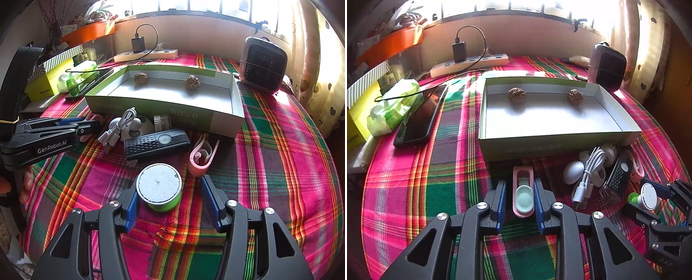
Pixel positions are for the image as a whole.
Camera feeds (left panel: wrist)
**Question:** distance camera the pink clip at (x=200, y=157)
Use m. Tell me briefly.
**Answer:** The pink clip at (x=200, y=157) is at a depth of 0.13m.

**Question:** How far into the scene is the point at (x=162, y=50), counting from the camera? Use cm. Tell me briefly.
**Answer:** The distance from the camera to the point at (x=162, y=50) is 41cm.

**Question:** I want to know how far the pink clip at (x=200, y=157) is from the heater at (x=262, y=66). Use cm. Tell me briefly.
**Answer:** As the crow flies, the pink clip at (x=200, y=157) to the heater at (x=262, y=66) is 27cm.

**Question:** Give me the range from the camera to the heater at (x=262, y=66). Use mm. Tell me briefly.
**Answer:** The distance between the lens and the heater at (x=262, y=66) is 207mm.

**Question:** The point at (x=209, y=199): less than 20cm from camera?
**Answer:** Yes.

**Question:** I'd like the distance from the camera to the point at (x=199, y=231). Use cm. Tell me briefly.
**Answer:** Seen from the camera, the point at (x=199, y=231) lies at a depth of 9cm.

